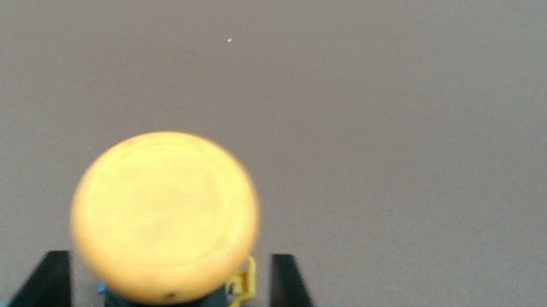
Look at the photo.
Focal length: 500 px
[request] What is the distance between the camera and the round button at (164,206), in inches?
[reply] Depth: 4.5 in.
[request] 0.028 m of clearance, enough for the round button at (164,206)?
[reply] no
